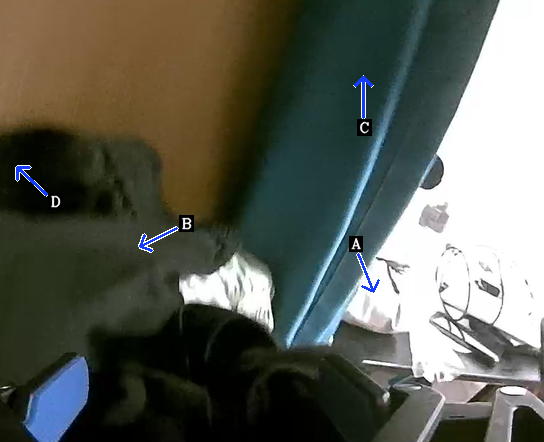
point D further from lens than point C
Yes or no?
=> no
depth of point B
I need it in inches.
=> 10.3 inches
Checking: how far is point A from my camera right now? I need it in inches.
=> 25.3 inches
